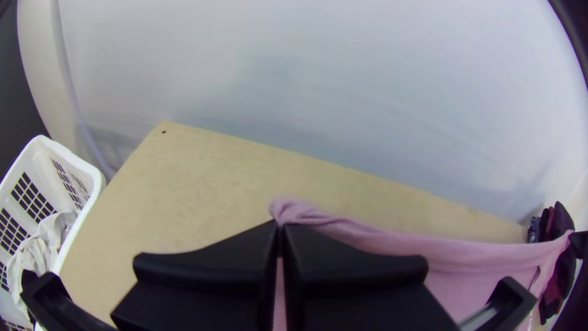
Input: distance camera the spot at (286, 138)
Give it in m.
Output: Estimated at 0.348 m.
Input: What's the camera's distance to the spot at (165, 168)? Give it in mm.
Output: It's 253 mm away.
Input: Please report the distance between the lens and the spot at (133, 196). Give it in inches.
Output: Somewhere near 8.6 in.
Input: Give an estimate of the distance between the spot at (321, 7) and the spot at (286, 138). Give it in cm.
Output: Roughly 21.3 cm.
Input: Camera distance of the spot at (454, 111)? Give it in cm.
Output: About 23.2 cm.
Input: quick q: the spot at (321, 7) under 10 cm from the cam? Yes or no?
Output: No
